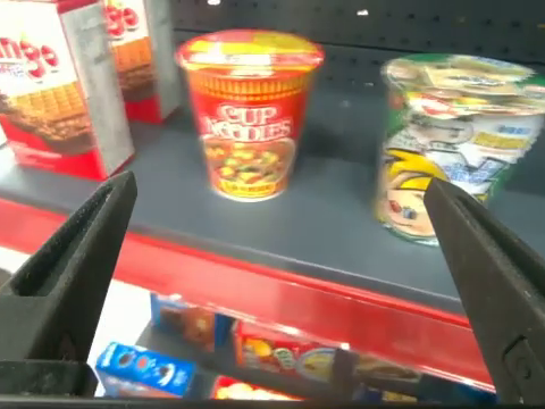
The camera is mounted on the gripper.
Numbering them 1 and 2 from the left in this photo, which gets number 1, the green noodle cup near [471, 102] or the red noodle cup near [249, 67]? Answer: The red noodle cup.
To stop the green noodle cup near [471, 102] from being pushed sideways into the red noodle cup near [249, 67], which side of the green noodle cup near [471, 102] should a stopper go on, left or right, as the camera sees it? Answer: Left.
The orange box near [139, 17] should sit in the middle of the final image. Trimming is not allowed, only adding canvas: which side, left or right? Answer: Left.
